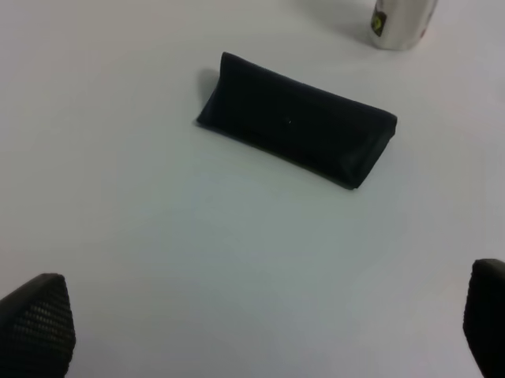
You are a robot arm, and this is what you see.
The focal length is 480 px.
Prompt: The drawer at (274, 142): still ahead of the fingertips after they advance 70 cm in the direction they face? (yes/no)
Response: no drawer visible

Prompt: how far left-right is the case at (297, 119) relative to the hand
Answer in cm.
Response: right: 3.5 cm

